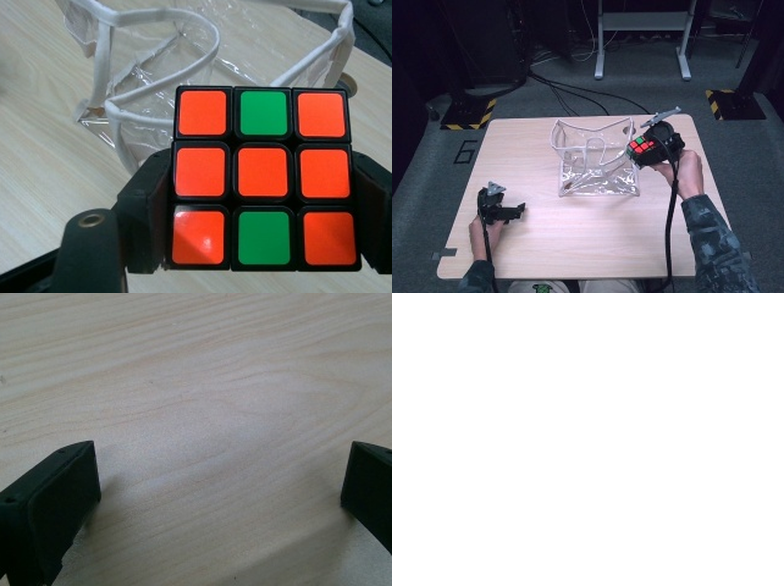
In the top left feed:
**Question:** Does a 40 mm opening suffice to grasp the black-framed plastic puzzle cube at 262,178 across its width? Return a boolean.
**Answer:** false

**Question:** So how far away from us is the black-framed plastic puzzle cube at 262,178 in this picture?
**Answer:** 0.081 m

